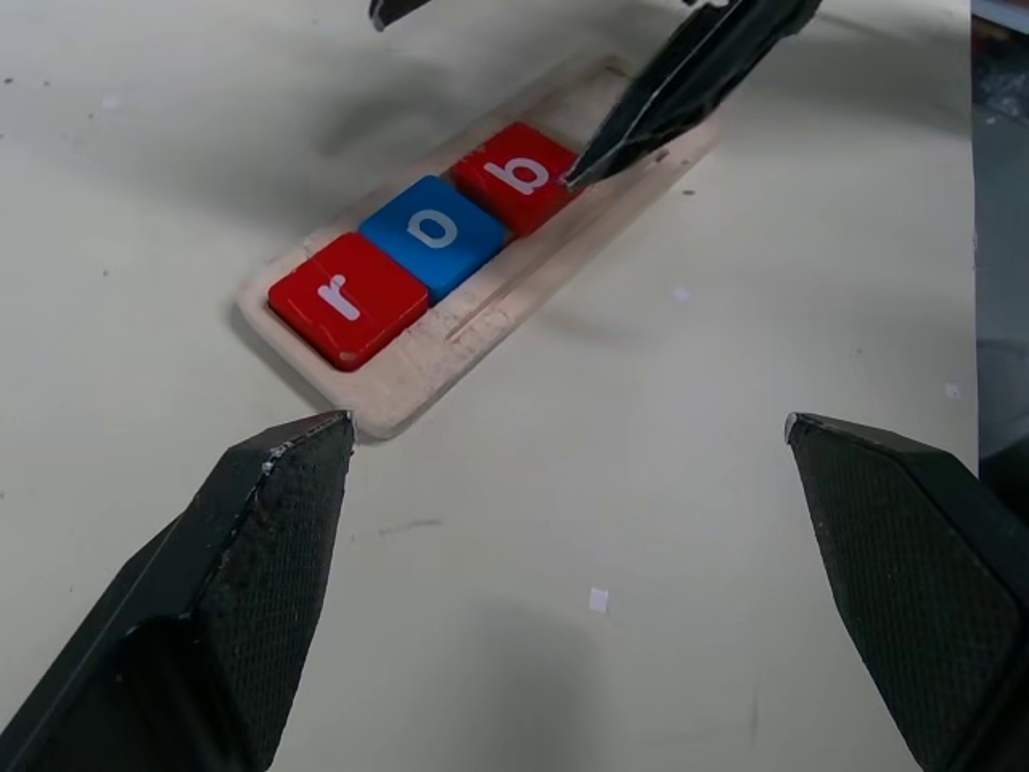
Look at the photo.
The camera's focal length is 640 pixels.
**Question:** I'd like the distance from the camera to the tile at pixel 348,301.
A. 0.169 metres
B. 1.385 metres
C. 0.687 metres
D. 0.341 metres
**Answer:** A.

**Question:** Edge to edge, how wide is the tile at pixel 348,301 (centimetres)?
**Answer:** 3.2 centimetres

